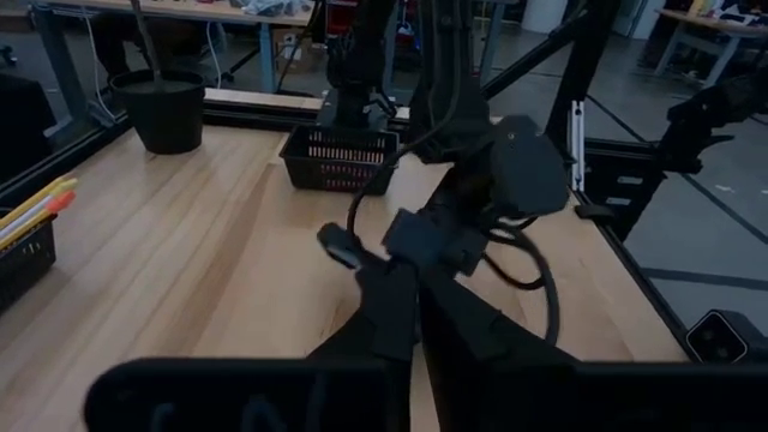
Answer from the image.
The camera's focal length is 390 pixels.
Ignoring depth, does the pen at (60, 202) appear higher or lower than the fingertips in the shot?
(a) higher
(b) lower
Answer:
a
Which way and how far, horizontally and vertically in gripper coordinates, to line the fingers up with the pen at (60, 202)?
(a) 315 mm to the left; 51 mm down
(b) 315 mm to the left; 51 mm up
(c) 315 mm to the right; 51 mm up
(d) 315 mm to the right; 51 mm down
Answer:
a
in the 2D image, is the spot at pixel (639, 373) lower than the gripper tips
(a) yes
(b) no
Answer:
a
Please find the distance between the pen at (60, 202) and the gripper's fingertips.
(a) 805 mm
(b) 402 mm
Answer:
b
